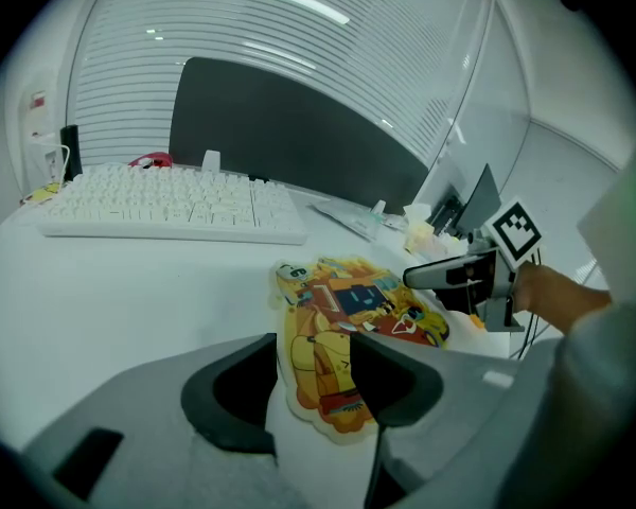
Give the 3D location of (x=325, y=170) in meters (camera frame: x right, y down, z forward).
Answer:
(0.023, -0.234, 0.413)

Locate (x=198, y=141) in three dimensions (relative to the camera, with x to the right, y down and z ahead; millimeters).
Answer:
(-259, -250, 257)

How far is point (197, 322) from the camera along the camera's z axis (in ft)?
0.30

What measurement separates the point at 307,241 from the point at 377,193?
414 millimetres

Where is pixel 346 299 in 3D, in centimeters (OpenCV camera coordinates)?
(3.1, 4.9, 16.8)

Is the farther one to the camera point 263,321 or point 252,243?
point 252,243

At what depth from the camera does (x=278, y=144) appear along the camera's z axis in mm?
330

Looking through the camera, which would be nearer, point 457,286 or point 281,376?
point 281,376

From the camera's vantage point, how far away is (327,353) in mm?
112

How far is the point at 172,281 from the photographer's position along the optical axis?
0.10m

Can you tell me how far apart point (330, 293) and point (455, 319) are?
0.802ft

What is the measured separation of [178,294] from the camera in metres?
0.10

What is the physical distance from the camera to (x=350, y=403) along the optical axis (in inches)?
3.38

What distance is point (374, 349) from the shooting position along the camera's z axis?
0.07 m

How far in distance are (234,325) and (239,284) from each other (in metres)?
0.04

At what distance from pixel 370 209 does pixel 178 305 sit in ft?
1.94

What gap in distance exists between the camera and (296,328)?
12.2 centimetres

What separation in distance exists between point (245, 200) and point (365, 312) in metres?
0.20

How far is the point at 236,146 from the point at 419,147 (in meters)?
0.63

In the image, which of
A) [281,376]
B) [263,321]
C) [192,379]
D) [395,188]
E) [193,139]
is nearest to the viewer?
[192,379]

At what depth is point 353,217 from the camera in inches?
14.93

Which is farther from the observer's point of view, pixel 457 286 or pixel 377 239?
pixel 377 239

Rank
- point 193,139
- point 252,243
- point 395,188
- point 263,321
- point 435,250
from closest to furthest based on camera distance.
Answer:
point 263,321
point 252,243
point 193,139
point 435,250
point 395,188
